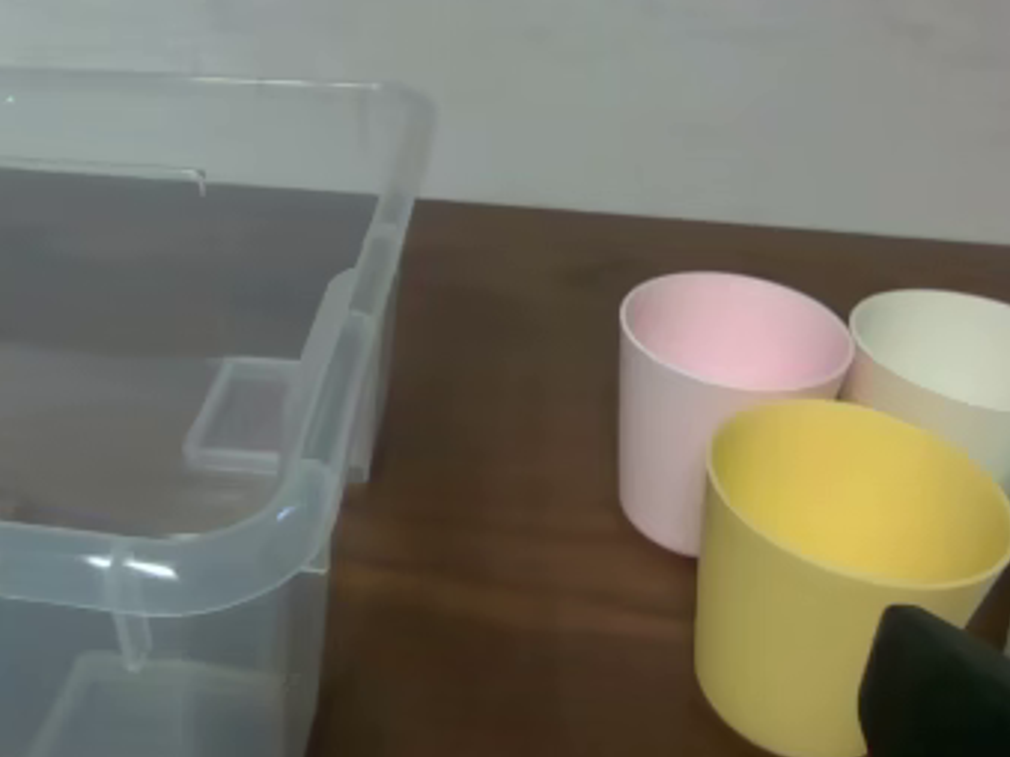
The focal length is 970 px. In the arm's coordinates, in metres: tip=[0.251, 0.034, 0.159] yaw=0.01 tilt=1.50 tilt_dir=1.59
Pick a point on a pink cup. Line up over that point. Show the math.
Pink cup: pixel (737, 344)
Going straight down, the gripper lands: below the picture
Error right in the picture ≈ 0.120 m
Error up in the picture ≈ 0.241 m
Picture right, in the arm's axes = (cos(yaw), sin(yaw)) = (cos(0.01), sin(0.01)) = (1.000, 0.010)
Picture up, in the arm's axes = (-sin(yaw), cos(yaw)) = (-0.010, 1.000)
Move = error right · picture right + error up · picture up = 0.120 · (1.000, 0.010) + 0.241 · (-0.010, 1.000) = (0.118, 0.242) m
New position = tip + move = (0.251, 0.034) + (0.118, 0.242) = (0.369, 0.276) m
Length of the move = √(0.118² + 0.242²) = 0.269 m
Lined up to begin with (within 0.02 m)? 0.269 ≥ 0.02, so no
